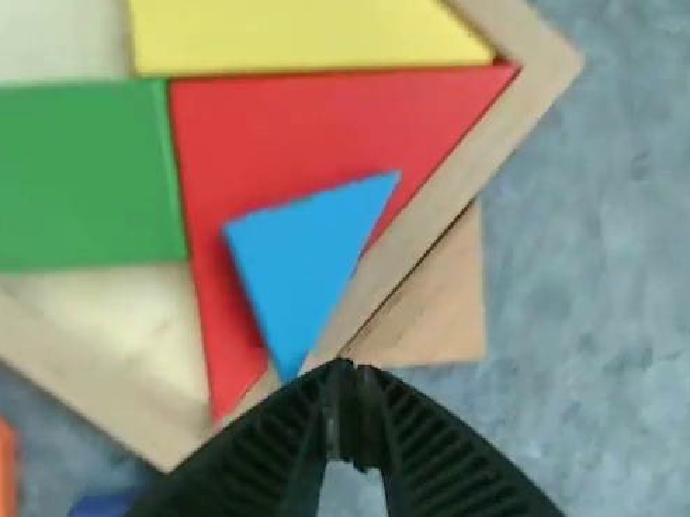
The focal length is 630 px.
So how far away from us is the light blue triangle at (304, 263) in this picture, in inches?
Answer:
Its depth is about 4.9 inches.
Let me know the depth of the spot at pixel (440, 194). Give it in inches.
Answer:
That's 5.0 inches.
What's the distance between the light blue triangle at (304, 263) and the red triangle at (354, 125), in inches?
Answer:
Just about 1.1 inches.
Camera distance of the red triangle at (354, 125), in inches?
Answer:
The depth is 4.9 inches.
